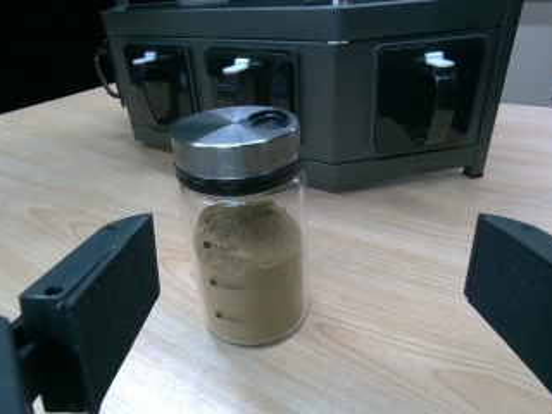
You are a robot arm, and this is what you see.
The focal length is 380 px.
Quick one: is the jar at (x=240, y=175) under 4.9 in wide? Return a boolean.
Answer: true
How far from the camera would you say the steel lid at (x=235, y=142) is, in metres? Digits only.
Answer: 0.149
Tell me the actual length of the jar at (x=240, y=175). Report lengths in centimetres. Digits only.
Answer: 11.8
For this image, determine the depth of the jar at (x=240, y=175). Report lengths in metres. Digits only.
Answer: 0.152
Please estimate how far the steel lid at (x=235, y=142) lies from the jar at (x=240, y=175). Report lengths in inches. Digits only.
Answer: 0.5
